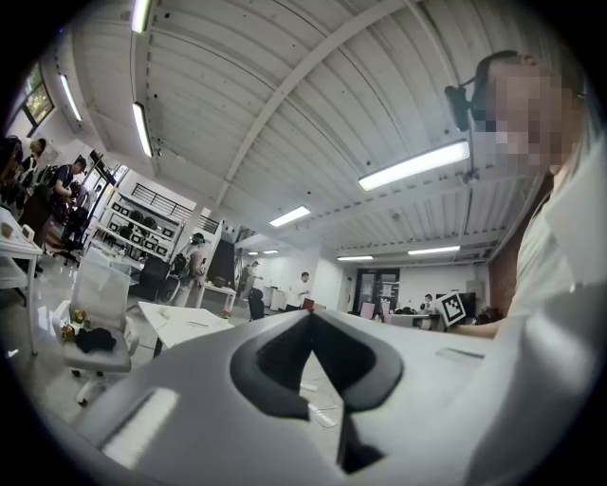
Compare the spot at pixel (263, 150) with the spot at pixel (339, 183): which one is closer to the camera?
Looks like the spot at pixel (263, 150).
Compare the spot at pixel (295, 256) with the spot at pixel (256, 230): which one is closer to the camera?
Looks like the spot at pixel (256, 230).
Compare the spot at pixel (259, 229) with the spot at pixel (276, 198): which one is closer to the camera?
Looks like the spot at pixel (276, 198).
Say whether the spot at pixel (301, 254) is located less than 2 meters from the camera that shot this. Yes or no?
No.
